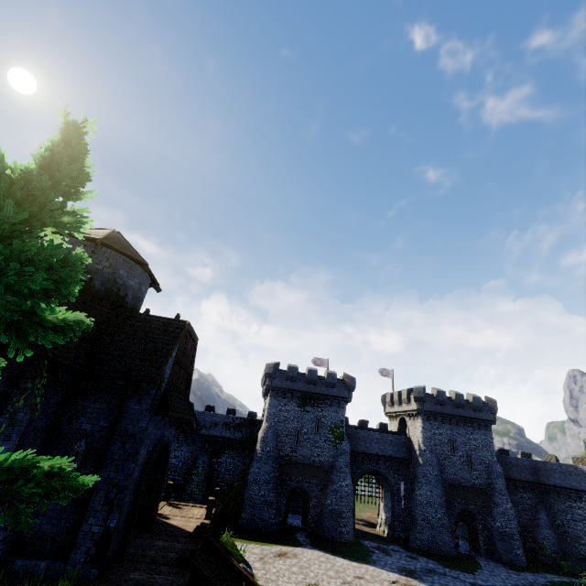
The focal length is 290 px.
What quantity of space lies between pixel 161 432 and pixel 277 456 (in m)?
24.3

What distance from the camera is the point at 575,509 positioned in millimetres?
34312

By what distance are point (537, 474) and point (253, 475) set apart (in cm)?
3623

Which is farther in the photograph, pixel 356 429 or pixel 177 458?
pixel 356 429

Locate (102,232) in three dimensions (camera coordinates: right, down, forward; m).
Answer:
(-10.24, -3.26, 15.71)

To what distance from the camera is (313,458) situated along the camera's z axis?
112ft

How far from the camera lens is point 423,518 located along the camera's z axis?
108 feet

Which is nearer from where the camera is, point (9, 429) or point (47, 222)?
point (47, 222)

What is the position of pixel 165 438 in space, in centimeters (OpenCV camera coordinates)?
(-574, 652, 1316)

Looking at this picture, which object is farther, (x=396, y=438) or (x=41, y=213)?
(x=396, y=438)

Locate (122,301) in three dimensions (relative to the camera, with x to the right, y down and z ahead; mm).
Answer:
(-8505, 433, 14594)

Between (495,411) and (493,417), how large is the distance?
2.71ft

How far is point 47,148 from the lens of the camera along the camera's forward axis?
4.95 metres

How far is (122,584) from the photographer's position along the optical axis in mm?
8922

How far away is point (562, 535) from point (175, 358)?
163ft

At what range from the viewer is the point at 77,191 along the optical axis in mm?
4977

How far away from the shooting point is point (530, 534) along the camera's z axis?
35.5 meters

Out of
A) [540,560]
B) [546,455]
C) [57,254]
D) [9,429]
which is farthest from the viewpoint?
[546,455]

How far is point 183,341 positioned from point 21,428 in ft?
21.1

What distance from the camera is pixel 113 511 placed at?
9680 millimetres

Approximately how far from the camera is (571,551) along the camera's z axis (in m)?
33.4

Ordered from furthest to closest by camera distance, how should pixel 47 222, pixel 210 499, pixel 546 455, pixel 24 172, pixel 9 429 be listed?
pixel 546 455, pixel 210 499, pixel 9 429, pixel 47 222, pixel 24 172

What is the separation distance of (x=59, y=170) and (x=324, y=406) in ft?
120
